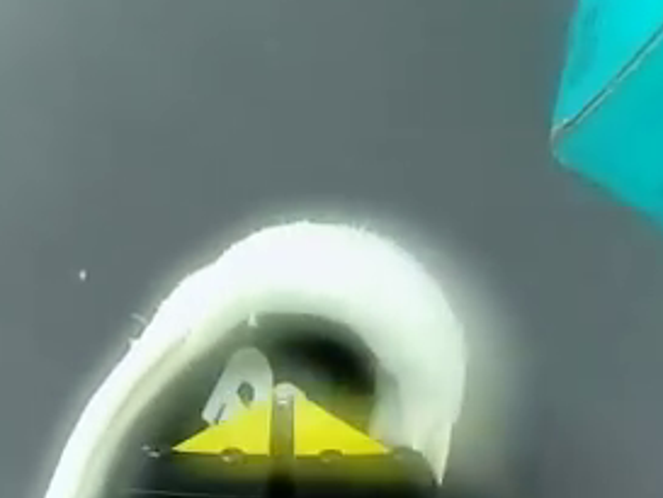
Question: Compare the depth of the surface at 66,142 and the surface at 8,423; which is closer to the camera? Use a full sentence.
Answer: When the surface at 66,142 and the surface at 8,423 are compared by distance to the camera, the closer is the surface at 8,423.

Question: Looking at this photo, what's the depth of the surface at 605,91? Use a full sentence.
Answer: The z-distance from the camera to the surface at 605,91 is 15.8 cm.

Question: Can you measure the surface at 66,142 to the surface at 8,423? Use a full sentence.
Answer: The real-world distance between the surface at 66,142 and the surface at 8,423 is approximately 12.1 cm.

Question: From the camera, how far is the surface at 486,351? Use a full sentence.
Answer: The camera is separated from the surface at 486,351 by 18.8 cm.

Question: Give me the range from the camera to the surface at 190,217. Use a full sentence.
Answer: From the look of it, the surface at 190,217 is 19.1 cm from the camera.

